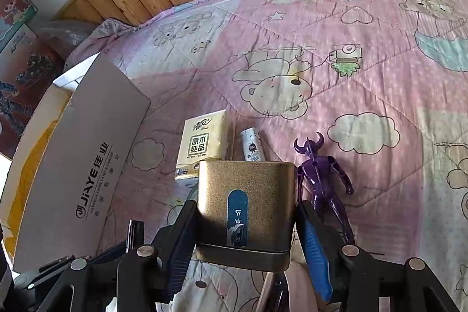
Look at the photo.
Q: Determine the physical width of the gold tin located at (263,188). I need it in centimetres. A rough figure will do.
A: ~4 cm.
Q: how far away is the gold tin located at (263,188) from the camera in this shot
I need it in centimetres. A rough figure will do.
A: ~10 cm.
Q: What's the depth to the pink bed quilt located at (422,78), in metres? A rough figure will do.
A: ~0.19 m.
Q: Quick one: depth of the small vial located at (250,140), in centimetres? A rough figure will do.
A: ~23 cm.
